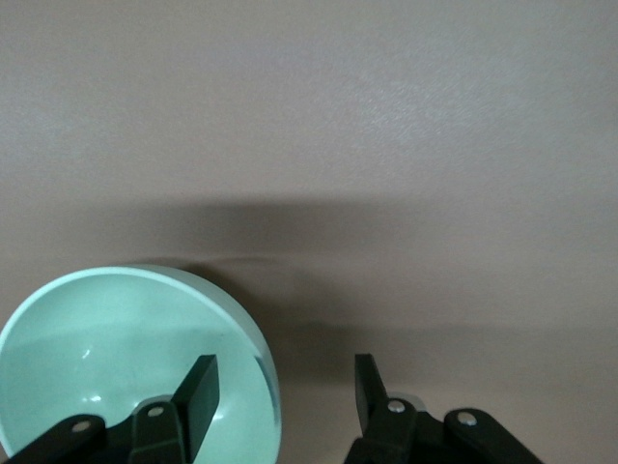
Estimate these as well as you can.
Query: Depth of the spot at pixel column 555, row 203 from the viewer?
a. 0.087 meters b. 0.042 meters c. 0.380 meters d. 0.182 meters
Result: d
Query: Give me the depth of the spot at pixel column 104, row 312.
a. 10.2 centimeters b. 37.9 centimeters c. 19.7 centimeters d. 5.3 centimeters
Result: c
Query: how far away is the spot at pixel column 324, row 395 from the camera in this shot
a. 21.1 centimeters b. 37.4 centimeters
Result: a
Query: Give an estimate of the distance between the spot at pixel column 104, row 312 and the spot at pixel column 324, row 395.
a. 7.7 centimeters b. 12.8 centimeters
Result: b
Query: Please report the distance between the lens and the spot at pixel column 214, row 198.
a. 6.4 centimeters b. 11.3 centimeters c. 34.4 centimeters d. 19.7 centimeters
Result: d
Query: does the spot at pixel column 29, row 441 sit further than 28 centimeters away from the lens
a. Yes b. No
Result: b
